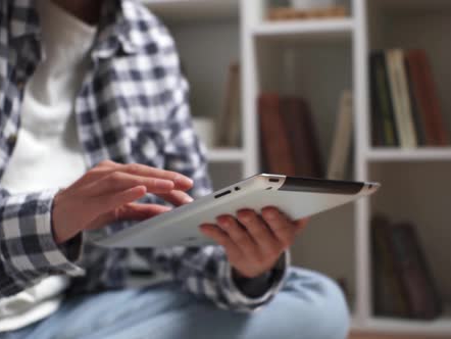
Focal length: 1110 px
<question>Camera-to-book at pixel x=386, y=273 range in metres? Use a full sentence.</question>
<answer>The camera is separated from the book at pixel x=386, y=273 by 2.08m.</answer>
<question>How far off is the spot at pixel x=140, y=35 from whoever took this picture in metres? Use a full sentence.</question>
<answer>The image puts the spot at pixel x=140, y=35 at a depth of 1.52m.</answer>
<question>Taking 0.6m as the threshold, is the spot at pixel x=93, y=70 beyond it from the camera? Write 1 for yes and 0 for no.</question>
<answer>1</answer>
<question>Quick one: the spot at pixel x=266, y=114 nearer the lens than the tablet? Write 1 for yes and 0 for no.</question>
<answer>0</answer>
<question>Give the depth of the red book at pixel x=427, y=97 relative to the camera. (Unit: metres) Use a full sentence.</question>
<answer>Relative to the camera, the red book at pixel x=427, y=97 sits at a depth of 1.98m.</answer>
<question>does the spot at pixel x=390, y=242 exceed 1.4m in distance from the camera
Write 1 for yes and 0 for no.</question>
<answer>1</answer>
